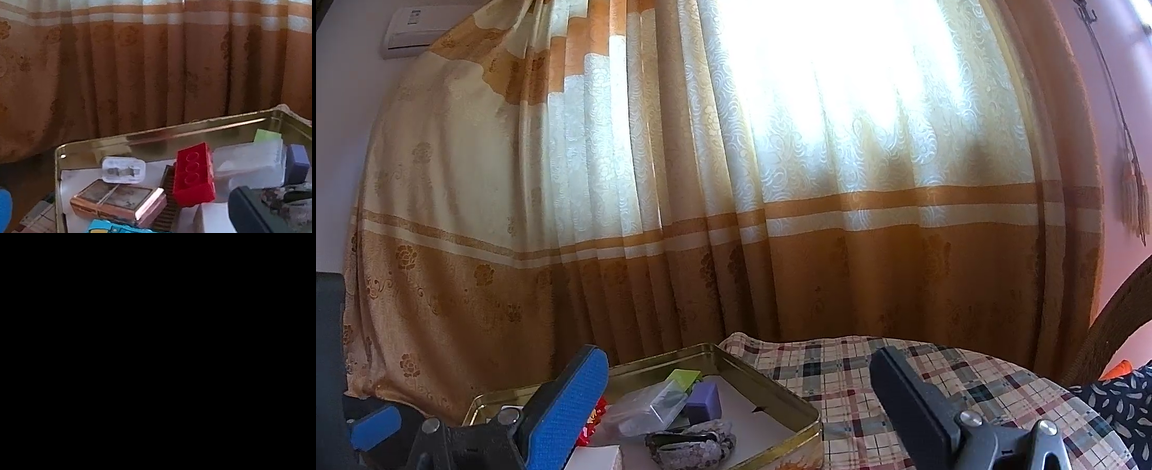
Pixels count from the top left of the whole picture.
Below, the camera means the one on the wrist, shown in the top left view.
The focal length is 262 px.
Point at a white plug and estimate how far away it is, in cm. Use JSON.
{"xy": [124, 169], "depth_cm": 22.1}
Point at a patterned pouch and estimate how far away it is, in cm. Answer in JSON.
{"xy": [298, 206], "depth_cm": 16.6}
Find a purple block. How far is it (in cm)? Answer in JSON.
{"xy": [298, 163], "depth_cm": 20.3}
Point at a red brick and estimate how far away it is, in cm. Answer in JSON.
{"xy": [195, 174], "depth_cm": 20.8}
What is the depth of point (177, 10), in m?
0.700
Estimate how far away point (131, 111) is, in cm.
102.6
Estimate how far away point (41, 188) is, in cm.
116.4
